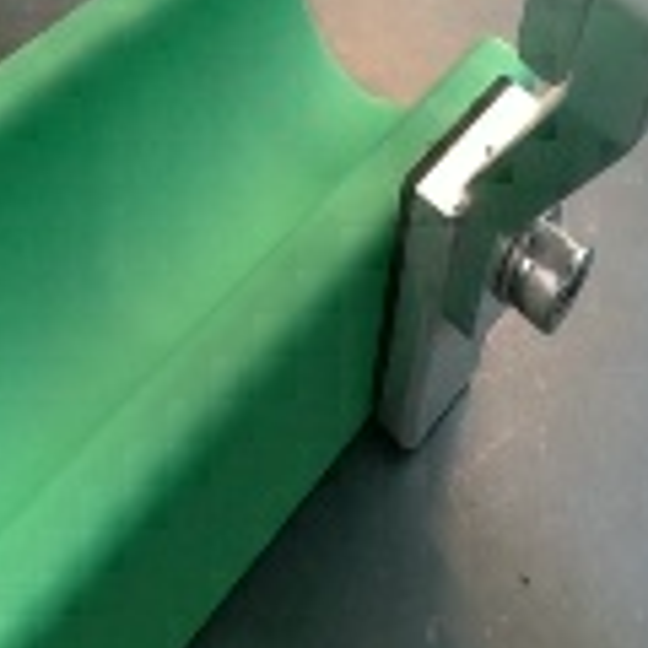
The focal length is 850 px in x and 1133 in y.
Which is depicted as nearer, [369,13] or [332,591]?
[332,591]

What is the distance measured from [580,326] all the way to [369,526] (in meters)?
0.051

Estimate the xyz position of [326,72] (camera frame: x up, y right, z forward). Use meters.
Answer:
(0.037, 0.000, 0.171)

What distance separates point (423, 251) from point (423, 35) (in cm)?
8.5

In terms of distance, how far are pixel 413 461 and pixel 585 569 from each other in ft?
0.092

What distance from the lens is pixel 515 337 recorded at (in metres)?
0.150

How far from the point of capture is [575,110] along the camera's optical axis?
106mm

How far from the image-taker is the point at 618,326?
6.04 inches

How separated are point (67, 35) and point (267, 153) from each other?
0.040m

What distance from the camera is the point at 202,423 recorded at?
0.339 feet

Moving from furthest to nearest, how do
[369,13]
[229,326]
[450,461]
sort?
[369,13] → [450,461] → [229,326]

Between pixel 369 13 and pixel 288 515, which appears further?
pixel 369 13

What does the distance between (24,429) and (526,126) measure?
7.7cm

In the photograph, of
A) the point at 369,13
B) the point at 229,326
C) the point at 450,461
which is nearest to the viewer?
the point at 229,326

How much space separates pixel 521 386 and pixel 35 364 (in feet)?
0.260

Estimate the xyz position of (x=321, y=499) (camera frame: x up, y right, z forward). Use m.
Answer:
(-0.020, -0.001, 0.129)

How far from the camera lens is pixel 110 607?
0.324 feet

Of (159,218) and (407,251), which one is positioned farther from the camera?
(159,218)

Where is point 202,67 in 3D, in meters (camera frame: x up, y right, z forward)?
(0.035, -0.022, 0.153)

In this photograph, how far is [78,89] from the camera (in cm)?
13.6

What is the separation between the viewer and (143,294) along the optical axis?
0.136 metres

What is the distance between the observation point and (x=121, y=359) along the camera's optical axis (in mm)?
130

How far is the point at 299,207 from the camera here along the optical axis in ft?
0.505
